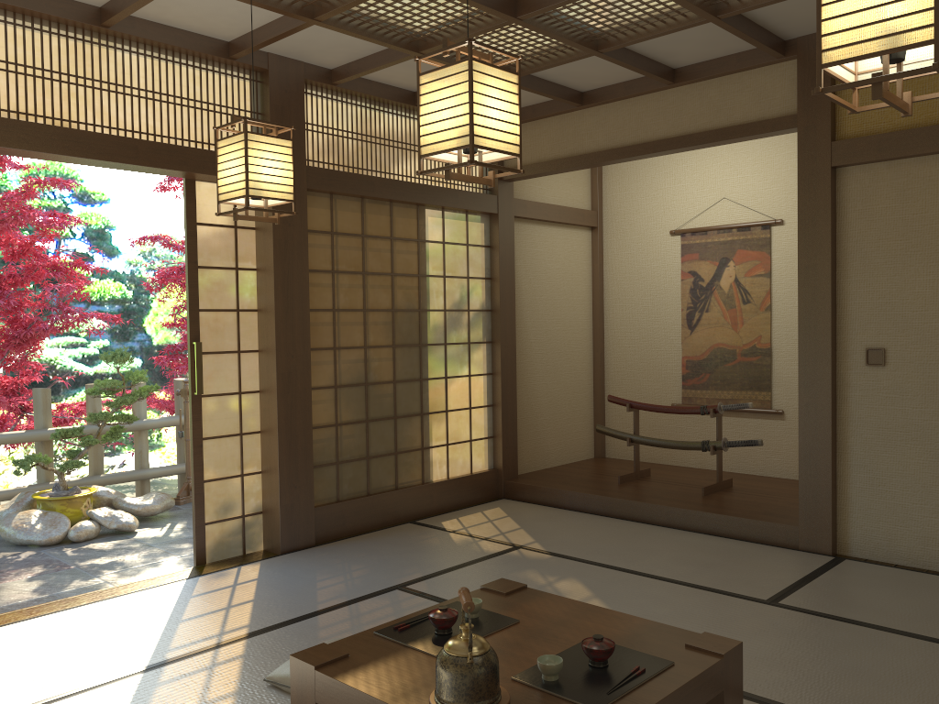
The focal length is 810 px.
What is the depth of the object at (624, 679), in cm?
229.5
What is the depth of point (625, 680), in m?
2.28
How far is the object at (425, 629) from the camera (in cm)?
273.6
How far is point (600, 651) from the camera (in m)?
2.37
